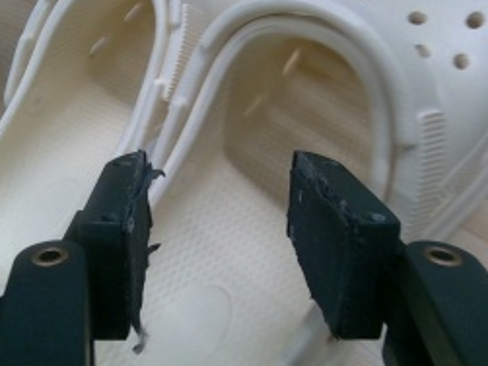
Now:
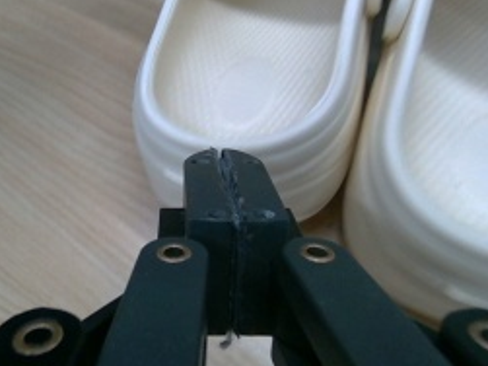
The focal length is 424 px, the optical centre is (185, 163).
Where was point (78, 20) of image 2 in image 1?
out of view
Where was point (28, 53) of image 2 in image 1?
out of view
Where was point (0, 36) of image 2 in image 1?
out of view
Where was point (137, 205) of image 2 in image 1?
hidden
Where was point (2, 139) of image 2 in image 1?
hidden
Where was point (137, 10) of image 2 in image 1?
out of view
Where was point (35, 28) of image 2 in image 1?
out of view
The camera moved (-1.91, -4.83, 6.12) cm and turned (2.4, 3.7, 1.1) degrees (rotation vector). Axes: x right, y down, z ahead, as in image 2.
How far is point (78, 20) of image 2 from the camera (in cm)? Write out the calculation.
Same point in image 1: out of view, so can't triangulate
Depth ≈ 30.2 cm
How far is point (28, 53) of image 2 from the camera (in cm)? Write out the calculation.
Same point in image 1: out of view, so can't triangulate
Depth ≈ 29.2 cm
